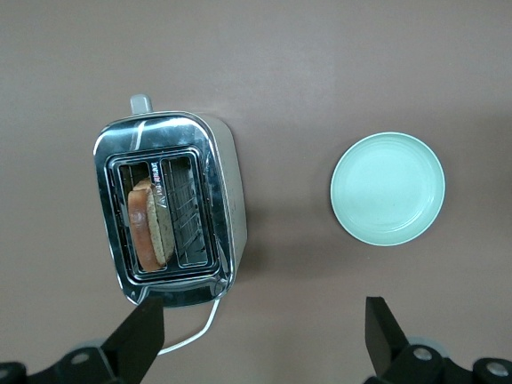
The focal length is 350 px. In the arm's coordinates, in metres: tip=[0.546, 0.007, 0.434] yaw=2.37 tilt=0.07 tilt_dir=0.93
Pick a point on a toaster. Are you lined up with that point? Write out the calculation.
Toaster: pixel (182, 150)
Going straight down, the gripper lands at: (279, 170)
Error right in the image ≈ -0.111 m
Error up in the image ≈ 0.052 m
Image right, in the arm's axes = (cos(yaw), sin(yaw)) = (cos(2.37), sin(2.37)) = (-0.717, 0.697)
Image up, in the arm's axes = (-sin(yaw), cos(yaw)) = (-0.697, -0.717)
Move = error right × image right + error up × image up = -0.111 × (-0.717, 0.697) + 0.052 × (-0.697, -0.717) = (0.043, -0.115) m
New position = tip + move = (0.546, 0.007) + (0.043, -0.115) = (0.589, -0.108) m
Distance to move = √(0.043² + (-0.115)²) = 0.123 m
Lined up (within 0.02 m)? 0.123 ≥ 0.02, so no
